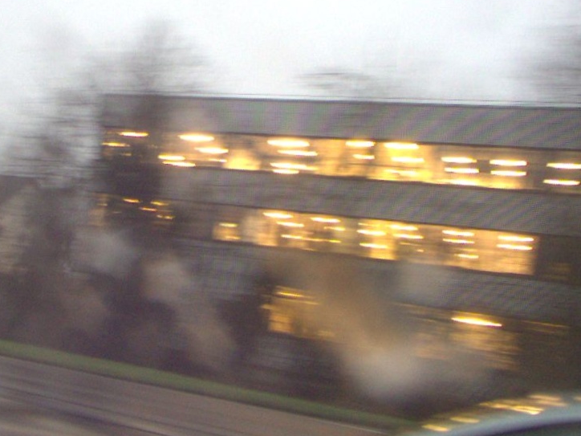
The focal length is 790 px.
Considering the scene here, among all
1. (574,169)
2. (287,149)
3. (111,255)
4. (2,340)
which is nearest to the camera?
(574,169)

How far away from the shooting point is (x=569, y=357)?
18.8 m

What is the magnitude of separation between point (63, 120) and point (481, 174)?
11.3 m

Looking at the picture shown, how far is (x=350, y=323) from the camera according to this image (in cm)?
2146

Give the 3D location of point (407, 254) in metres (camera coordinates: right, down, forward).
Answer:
(3.38, 1.09, 25.45)

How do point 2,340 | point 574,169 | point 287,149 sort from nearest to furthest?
point 574,169, point 2,340, point 287,149

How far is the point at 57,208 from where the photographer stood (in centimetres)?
2496

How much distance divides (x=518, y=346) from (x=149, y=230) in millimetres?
10302

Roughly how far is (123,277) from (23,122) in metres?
7.38

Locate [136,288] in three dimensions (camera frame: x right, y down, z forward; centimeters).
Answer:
(-509, 221, 2588)

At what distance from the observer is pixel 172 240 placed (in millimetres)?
23136

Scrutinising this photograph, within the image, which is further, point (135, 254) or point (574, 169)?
point (135, 254)

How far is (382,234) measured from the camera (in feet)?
80.0

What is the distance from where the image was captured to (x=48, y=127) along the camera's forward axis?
858 inches

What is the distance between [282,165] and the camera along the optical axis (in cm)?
2318

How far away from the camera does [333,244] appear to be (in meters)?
22.5

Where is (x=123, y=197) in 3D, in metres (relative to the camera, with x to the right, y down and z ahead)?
(-4.66, -0.58, 22.02)

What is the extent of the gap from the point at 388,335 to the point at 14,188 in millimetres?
12937

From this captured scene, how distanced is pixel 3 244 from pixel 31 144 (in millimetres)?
3706

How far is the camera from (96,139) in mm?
21227

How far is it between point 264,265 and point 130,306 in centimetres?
398

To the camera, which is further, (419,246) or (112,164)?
(112,164)

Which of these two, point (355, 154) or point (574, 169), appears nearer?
point (574, 169)
